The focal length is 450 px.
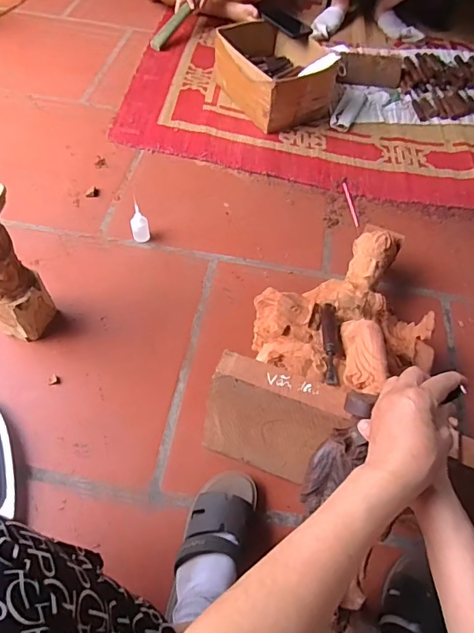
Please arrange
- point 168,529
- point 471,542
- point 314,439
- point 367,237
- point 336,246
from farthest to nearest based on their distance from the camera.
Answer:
point 336,246
point 367,237
point 168,529
point 314,439
point 471,542

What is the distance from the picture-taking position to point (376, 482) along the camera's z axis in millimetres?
362

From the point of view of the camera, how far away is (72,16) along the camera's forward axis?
64.60 inches

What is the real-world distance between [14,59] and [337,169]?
1.10 m

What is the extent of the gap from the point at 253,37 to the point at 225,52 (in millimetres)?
145

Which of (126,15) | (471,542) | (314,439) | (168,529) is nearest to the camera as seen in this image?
(471,542)

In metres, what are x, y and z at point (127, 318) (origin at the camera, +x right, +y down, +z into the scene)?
(-0.219, 0.005, 0.896)

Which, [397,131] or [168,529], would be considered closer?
[168,529]

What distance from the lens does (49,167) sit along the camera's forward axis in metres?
1.14

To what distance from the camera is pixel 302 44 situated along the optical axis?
1336mm

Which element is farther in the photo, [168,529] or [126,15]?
[126,15]

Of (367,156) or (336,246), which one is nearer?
(336,246)

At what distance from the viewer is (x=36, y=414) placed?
765 millimetres

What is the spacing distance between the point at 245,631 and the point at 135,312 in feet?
2.25

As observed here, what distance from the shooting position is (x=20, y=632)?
33.6 centimetres

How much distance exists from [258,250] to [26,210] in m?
0.55

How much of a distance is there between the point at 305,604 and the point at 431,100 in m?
1.54

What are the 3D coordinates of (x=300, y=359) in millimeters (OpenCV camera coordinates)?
(94, 64, 663)

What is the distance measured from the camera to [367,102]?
4.608 ft

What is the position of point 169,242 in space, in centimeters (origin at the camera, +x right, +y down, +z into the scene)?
(-15.4, -16.8, 101.7)

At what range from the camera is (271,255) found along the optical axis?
1.02m

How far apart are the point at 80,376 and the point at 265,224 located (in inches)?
21.39

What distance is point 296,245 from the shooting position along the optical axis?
104.3 cm
